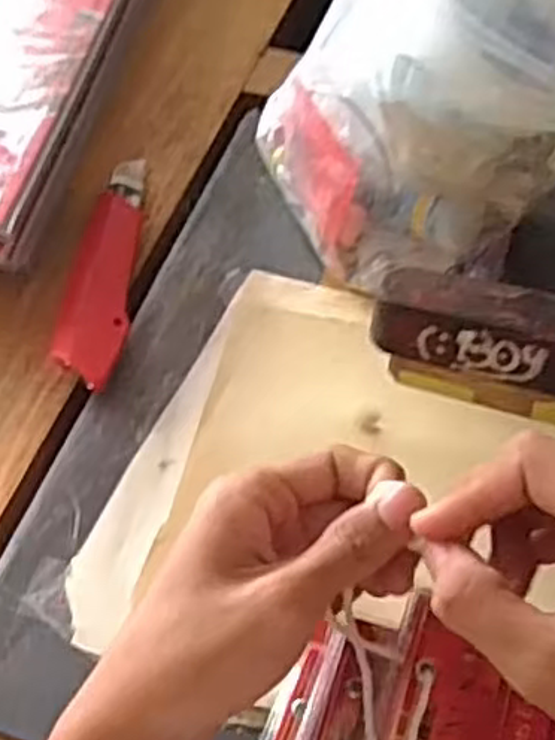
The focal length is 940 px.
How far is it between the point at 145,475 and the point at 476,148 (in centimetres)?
20.1

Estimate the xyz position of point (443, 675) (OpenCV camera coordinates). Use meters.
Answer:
(0.057, 0.103, 0.308)

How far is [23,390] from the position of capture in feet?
1.525

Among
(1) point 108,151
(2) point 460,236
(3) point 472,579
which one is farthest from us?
(1) point 108,151

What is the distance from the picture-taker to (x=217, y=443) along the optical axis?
1.431ft

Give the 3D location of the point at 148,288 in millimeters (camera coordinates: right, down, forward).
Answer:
(-68, -41, 507)

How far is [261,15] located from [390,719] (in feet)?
1.680

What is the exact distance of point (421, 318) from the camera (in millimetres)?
380

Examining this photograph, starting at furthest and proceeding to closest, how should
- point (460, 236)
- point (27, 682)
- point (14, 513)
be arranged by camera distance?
1. point (460, 236)
2. point (14, 513)
3. point (27, 682)

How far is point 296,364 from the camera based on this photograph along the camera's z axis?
1.529 feet

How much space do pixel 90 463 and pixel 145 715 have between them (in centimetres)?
17.2

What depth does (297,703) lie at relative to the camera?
34.4 cm

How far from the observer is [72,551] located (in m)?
0.398

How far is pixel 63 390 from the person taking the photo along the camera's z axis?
1.507 ft

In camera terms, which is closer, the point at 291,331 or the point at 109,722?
the point at 109,722

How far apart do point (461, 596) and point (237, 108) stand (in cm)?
41.2

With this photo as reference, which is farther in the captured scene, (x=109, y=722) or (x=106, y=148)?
(x=106, y=148)

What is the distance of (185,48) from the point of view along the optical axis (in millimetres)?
650

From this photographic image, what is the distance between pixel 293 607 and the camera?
0.283m

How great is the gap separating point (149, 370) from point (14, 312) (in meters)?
0.088

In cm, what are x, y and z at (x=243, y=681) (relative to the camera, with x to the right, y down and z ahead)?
(-1.0, 9.7, 28.2)

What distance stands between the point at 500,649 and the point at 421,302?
158mm
